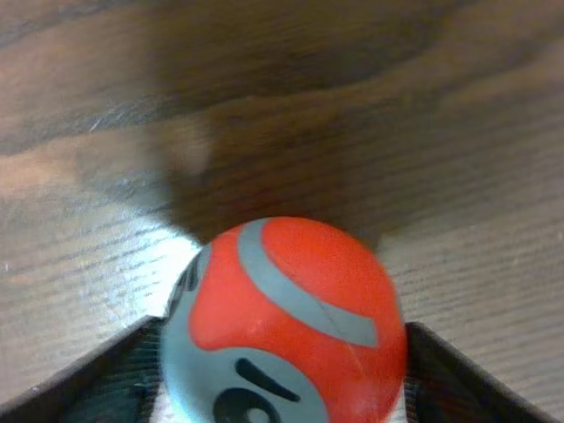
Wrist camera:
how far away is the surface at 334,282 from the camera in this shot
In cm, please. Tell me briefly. Close to 8 cm.
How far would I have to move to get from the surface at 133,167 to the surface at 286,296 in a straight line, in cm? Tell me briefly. roughly 6 cm
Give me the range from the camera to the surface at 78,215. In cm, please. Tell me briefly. About 12 cm.
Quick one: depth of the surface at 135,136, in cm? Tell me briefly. About 11 cm from the camera.
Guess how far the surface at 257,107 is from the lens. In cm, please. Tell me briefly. That's 11 cm.
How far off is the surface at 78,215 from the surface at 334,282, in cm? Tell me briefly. Somewhere around 8 cm.
